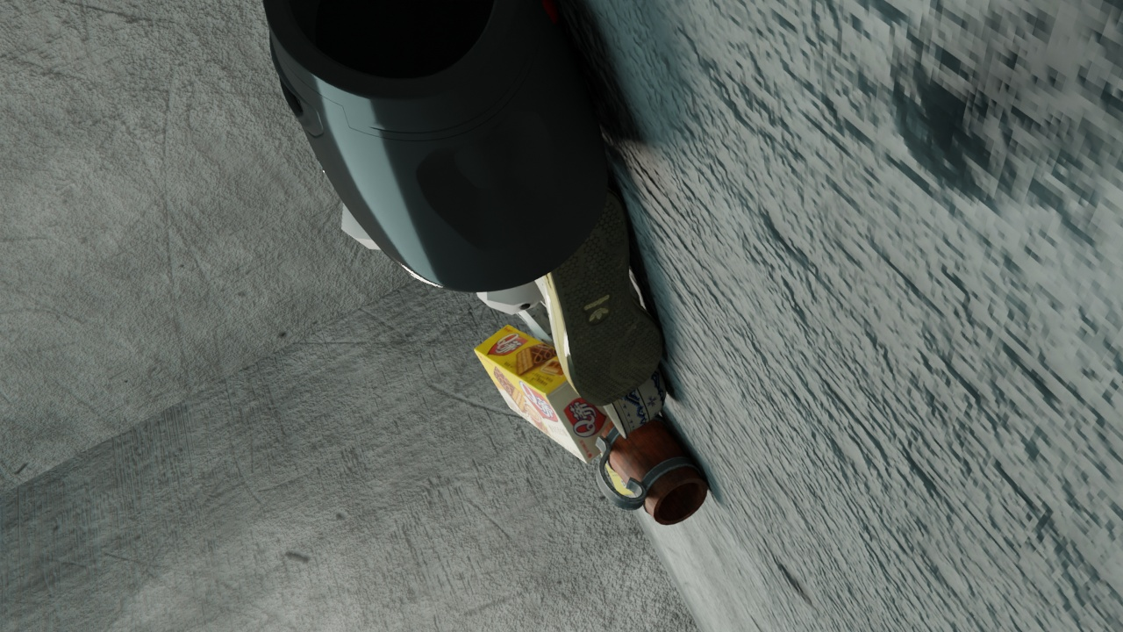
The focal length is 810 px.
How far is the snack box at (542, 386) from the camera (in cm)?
101.4
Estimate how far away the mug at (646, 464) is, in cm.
86.7
